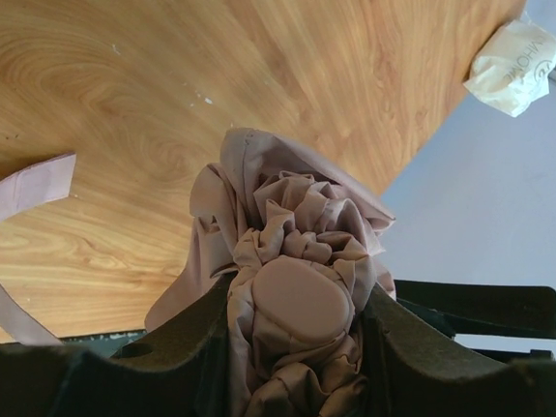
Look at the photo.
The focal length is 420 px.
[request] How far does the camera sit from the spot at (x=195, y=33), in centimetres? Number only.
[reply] 23.5
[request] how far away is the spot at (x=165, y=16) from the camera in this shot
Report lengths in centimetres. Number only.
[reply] 21.5
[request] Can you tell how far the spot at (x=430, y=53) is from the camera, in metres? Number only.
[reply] 0.518
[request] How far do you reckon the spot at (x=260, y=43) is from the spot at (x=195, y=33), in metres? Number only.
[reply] 0.056
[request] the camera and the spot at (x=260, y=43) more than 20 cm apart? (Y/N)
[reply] Y
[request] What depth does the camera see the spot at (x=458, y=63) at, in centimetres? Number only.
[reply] 62.5
